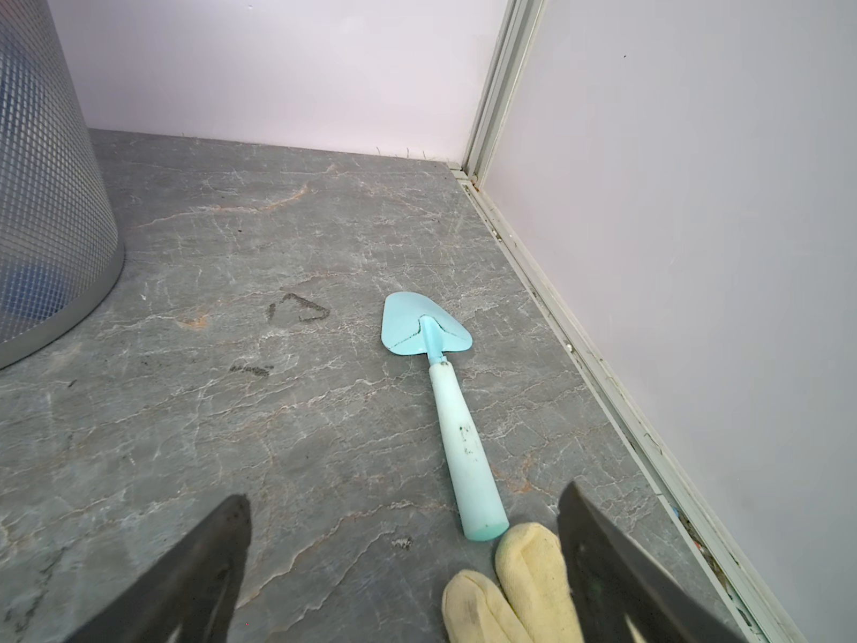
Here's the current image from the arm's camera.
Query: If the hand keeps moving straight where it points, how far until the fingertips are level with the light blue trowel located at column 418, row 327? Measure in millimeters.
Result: 180 mm
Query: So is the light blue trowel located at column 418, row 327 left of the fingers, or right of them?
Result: right
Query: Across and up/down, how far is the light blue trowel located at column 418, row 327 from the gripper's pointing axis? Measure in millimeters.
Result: right 14 mm / down 48 mm
